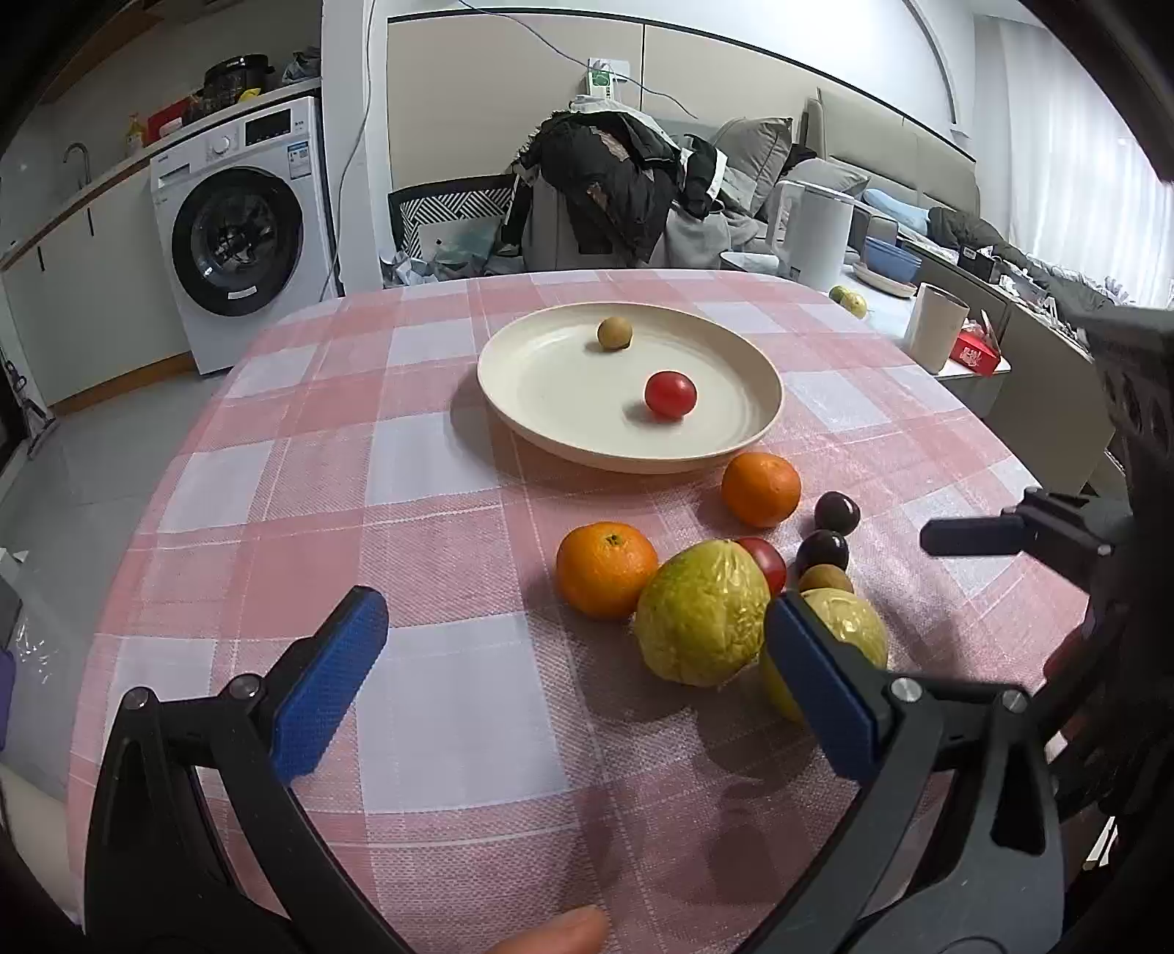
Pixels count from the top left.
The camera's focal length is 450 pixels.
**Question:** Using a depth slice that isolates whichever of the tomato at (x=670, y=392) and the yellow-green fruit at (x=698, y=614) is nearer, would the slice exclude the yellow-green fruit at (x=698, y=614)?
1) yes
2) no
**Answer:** 2)

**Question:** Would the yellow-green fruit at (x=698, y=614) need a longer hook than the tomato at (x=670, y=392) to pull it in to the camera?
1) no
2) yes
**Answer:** 1)

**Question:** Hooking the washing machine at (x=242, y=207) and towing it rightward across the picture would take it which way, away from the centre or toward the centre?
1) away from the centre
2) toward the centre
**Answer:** 2)

